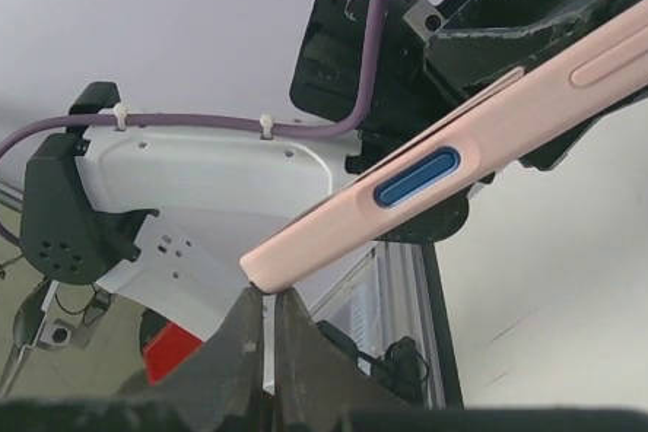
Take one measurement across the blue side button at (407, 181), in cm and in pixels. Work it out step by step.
Physical span ≈ 1.9 cm
Edges: (375, 201), (458, 153)
Span in the image = √((458 - 375)² + (201 - 153)²) = 96 px
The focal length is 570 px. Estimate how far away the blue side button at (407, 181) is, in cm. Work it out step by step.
Depth = focal length · physical span / span in the image = 570 · 1.9 / 96 = 11.3 cm
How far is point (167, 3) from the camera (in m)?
0.653
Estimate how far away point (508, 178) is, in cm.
63.6
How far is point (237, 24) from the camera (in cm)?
65.9
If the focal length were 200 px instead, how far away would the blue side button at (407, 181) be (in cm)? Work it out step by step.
Depth = focal length · physical span / span in the image = 200 · 1.9 / 96 = 4.0 cm
